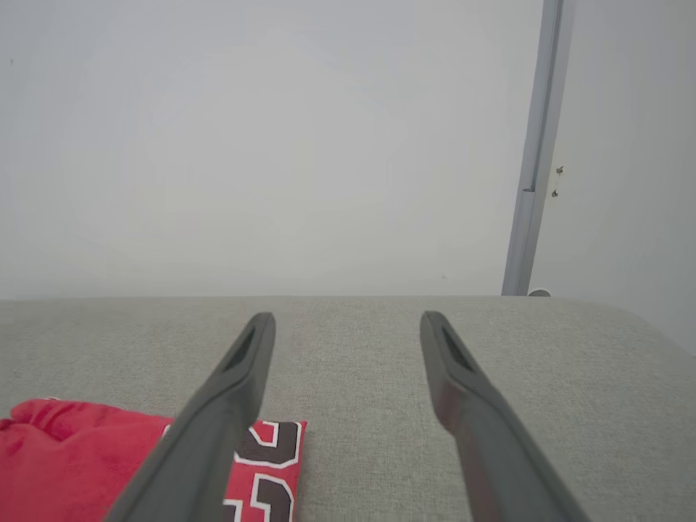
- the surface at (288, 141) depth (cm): 55
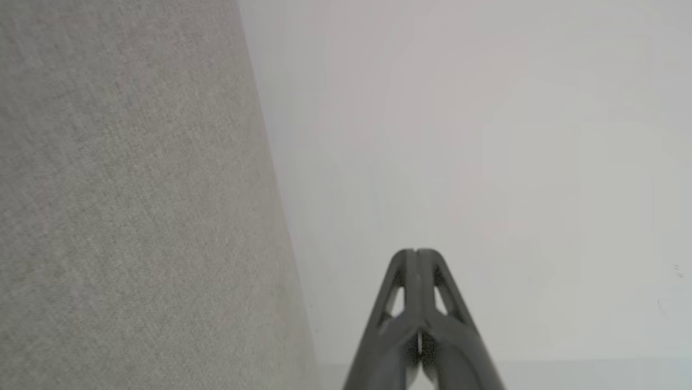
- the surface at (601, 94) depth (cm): 46
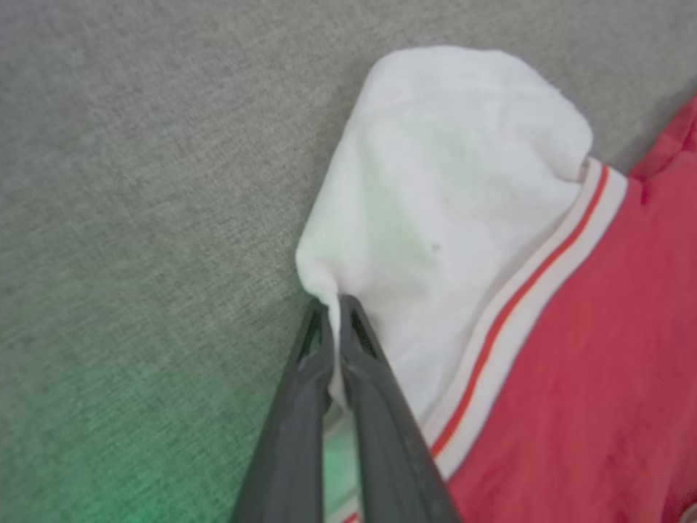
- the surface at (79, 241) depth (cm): 10
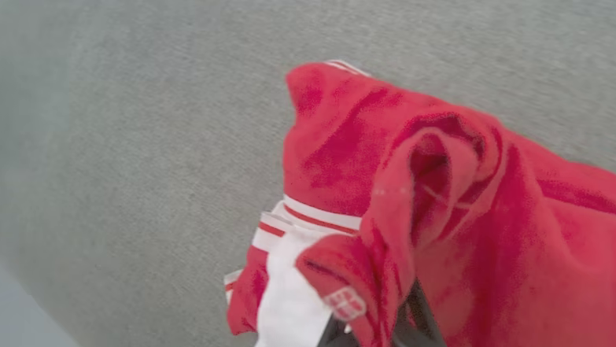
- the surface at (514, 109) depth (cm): 17
